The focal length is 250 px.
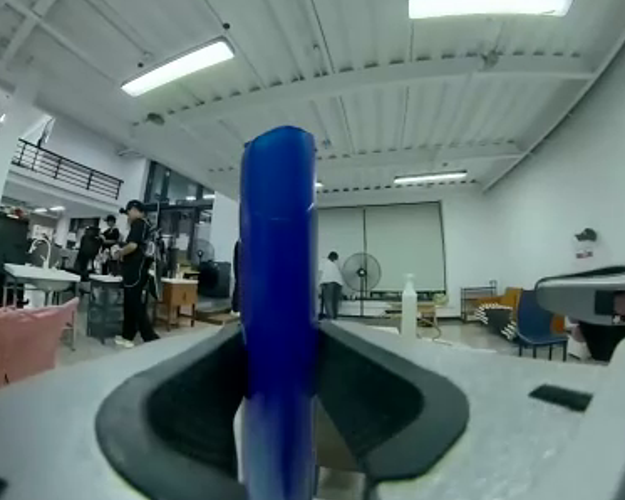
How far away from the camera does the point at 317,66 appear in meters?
1.952

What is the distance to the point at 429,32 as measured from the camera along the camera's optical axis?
1.526 metres

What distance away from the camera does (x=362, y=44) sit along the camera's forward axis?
1690 mm

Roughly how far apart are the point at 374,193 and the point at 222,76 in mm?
3790

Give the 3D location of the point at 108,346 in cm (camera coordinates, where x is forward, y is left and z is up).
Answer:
(231.7, 222.9, -120.9)

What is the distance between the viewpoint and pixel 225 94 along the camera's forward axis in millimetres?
2307

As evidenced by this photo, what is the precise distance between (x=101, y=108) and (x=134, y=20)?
161.1 cm

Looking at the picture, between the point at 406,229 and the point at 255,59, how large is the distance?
421.1 cm

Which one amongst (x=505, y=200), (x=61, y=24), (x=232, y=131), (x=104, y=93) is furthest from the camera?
(x=505, y=200)

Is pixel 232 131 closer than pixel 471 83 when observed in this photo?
No

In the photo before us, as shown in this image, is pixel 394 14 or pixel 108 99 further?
pixel 108 99

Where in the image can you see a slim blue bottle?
[278, 260]

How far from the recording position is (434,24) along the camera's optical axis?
143.7 cm

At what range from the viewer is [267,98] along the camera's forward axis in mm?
2213

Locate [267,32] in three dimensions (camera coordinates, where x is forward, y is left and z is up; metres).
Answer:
(1.531, 0.314, 1.714)

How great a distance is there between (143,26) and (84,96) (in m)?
1.511

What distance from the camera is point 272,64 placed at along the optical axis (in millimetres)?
1904

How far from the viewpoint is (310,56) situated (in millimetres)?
1824
